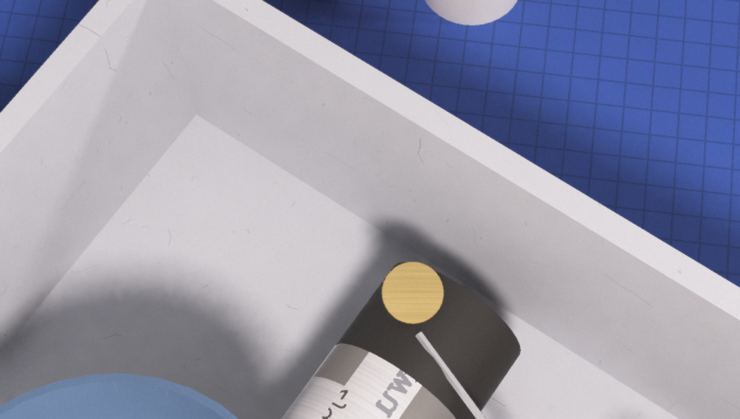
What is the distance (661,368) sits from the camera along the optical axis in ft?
1.936

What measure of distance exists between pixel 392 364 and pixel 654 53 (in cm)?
21.2

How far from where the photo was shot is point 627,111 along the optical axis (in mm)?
680

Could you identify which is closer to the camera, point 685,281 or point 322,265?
point 685,281

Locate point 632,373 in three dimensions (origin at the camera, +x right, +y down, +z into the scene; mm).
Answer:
(103, 64, 612)

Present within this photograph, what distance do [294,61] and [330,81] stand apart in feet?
0.052

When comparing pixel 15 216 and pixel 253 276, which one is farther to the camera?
pixel 253 276

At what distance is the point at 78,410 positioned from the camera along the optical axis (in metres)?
0.540

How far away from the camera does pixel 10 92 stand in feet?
2.255

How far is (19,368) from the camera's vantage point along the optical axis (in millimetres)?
633

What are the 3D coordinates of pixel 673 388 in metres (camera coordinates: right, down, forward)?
(0.117, 0.069, 0.599)

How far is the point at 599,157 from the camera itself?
2.203 feet

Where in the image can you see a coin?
(412,292)

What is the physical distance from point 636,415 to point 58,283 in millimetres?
243

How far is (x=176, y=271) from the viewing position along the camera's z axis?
25.56 inches

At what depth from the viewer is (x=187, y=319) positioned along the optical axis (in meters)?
0.641

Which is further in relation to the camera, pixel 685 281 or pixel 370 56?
pixel 370 56

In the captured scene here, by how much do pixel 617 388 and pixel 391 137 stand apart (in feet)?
0.481
